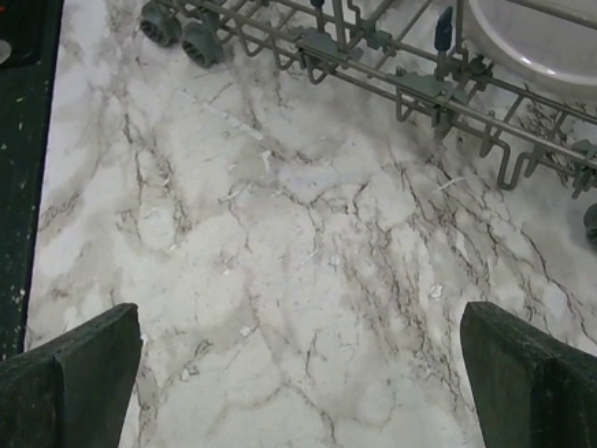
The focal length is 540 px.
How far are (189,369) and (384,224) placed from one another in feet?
0.516

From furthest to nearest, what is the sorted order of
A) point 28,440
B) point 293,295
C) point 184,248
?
point 184,248
point 293,295
point 28,440

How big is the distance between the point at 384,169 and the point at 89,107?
248 millimetres

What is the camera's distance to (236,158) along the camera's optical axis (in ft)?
1.332

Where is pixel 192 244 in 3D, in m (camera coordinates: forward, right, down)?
(0.379, -0.073, 0.015)

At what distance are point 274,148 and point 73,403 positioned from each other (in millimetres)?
311

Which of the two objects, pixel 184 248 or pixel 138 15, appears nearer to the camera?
pixel 184 248

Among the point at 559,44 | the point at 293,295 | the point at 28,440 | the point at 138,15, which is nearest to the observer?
the point at 28,440

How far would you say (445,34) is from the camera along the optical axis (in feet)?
0.903

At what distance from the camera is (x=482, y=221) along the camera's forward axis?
0.351m

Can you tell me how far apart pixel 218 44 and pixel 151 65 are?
8.7 centimetres

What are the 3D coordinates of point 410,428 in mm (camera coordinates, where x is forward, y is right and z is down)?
(301, 64, 117)

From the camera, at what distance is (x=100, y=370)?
12.1 cm

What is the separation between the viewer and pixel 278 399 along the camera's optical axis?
321mm

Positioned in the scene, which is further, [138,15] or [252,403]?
[138,15]

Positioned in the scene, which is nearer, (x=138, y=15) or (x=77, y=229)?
(x=77, y=229)

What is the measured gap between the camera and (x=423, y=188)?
0.369 m

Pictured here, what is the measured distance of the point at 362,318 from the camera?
33.5 cm

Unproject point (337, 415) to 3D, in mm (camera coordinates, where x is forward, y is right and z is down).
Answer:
(311, 23, 112)

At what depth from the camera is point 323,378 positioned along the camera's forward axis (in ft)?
1.055

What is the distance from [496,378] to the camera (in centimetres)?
11.8

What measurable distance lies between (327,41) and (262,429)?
23.5 centimetres

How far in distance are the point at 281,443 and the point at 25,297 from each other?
0.687 ft
